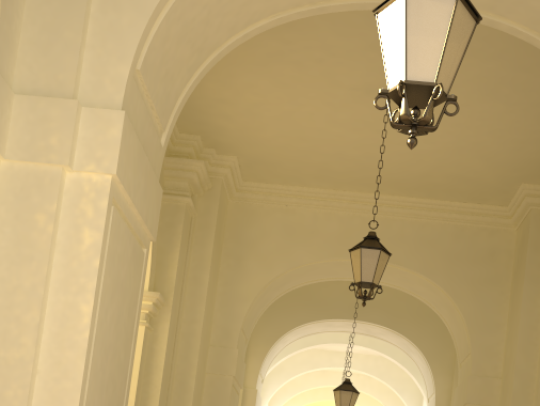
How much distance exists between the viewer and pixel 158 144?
24.6ft

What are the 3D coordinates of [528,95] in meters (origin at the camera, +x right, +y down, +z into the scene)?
(2.92, -1.16, 11.25)

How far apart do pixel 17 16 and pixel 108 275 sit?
5.62 feet

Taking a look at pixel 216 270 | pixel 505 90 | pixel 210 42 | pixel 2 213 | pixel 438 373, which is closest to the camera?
pixel 2 213

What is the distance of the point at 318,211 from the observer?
15003 millimetres

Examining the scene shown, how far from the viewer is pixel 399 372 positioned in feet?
90.4

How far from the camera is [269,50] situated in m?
11.0

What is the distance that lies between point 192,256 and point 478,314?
443cm

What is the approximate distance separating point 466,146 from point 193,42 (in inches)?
245

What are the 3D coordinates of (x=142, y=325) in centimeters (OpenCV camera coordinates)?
(-169, 159, 1237)

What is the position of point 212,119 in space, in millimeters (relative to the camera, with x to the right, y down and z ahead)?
(-758, -1065, 12934)

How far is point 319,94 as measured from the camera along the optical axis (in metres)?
11.9

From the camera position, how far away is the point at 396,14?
4.57 metres

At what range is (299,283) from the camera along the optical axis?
15835 mm

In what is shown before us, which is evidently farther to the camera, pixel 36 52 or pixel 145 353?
pixel 145 353

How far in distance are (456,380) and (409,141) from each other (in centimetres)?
1467

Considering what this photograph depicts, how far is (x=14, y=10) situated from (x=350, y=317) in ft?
44.4

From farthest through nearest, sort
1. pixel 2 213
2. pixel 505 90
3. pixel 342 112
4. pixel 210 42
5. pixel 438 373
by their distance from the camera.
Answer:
pixel 438 373 → pixel 342 112 → pixel 505 90 → pixel 210 42 → pixel 2 213

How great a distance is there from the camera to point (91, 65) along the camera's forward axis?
21.2 ft

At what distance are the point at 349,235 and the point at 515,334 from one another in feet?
9.92

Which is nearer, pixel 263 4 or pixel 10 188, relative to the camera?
pixel 10 188

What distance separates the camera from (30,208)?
19.9 ft

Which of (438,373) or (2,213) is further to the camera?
(438,373)
